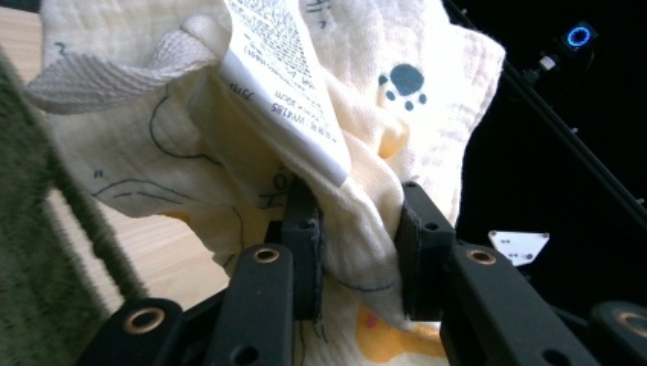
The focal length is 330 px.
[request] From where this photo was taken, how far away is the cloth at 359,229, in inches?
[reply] 3.4 in
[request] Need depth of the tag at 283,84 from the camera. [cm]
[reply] 8.3 cm
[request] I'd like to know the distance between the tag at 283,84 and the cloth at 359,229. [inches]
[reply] 1.6 in
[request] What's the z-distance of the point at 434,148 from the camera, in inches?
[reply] 4.5 in
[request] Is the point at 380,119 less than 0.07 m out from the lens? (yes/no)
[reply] No
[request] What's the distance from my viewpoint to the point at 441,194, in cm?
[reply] 11.6 cm
